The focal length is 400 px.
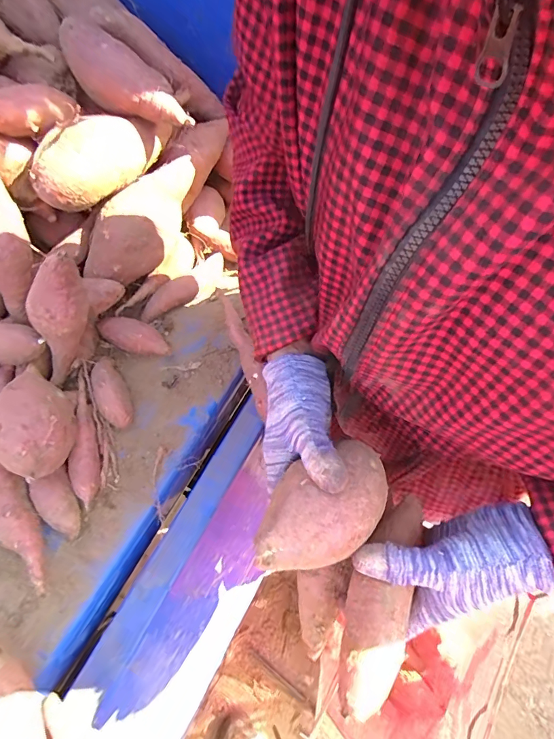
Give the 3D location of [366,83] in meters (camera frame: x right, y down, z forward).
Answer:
(0.039, -0.123, 0.173)

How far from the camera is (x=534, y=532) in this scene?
0.870 feet

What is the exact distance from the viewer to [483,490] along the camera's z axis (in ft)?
1.320

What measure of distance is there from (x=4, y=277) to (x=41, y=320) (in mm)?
65

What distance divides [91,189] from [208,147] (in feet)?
0.618

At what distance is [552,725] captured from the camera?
1031 mm

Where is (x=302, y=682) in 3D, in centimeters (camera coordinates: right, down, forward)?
(6.9, 85.0, 108.7)

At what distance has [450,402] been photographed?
0.248 m

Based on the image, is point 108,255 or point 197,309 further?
point 197,309

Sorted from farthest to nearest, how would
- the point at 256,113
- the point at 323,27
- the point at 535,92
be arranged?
1. the point at 256,113
2. the point at 323,27
3. the point at 535,92

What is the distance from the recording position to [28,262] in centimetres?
45.2

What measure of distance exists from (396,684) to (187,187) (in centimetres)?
121.3

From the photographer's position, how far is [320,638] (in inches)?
12.33

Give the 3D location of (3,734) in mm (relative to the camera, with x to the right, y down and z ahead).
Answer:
(-198, 264, 290)

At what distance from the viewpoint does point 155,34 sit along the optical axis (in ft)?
1.680

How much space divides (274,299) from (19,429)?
27.1 cm

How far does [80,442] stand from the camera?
1.471 ft

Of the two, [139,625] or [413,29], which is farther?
[139,625]

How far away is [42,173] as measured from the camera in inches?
16.60

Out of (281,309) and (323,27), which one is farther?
(281,309)

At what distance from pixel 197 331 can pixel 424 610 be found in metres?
0.410

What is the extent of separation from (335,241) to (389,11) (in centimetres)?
10.8

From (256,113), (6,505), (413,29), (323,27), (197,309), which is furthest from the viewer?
(197,309)
